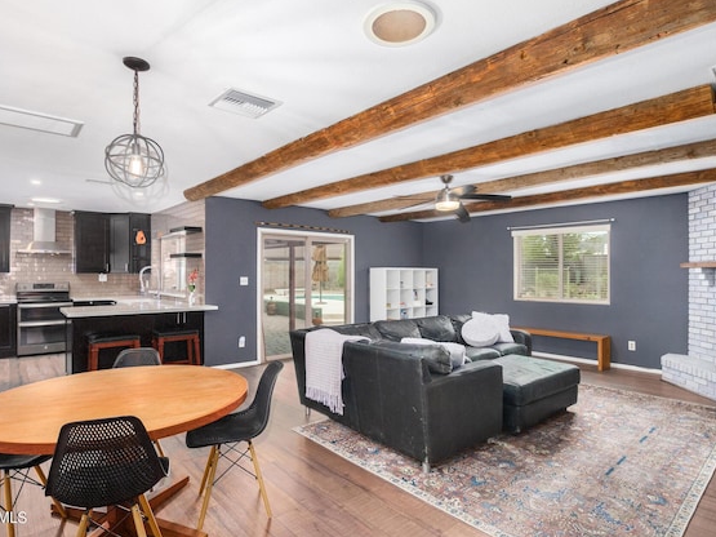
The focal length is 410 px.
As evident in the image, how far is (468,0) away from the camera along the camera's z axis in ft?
5.74

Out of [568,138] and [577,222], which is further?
[577,222]

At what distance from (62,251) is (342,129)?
651 centimetres

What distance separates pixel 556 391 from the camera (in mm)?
3903

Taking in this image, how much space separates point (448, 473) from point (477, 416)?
51 centimetres

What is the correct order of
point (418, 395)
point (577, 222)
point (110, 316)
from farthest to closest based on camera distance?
point (577, 222) > point (110, 316) > point (418, 395)

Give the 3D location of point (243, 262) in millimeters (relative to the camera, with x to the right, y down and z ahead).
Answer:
(-1736, -88, 6176)

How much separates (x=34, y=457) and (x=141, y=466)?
82cm

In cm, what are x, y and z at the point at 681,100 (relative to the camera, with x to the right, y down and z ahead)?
(208, -108, 269)

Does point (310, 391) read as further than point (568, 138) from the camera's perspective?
Yes

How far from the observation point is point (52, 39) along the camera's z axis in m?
2.03

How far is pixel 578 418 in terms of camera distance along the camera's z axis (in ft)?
13.2

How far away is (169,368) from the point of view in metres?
2.81

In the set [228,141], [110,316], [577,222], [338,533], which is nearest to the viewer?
[338,533]

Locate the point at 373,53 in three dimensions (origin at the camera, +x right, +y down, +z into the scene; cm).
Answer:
(8, -113, 217)

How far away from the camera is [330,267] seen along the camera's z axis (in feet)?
24.1

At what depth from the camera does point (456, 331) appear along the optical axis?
548cm

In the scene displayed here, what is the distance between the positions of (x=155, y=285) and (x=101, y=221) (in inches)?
60.5

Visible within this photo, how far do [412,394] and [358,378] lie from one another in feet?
1.96

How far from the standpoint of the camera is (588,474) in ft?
9.57

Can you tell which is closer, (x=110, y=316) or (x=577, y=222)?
(x=110, y=316)

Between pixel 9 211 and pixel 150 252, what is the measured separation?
2246 millimetres

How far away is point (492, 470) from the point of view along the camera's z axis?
2974mm
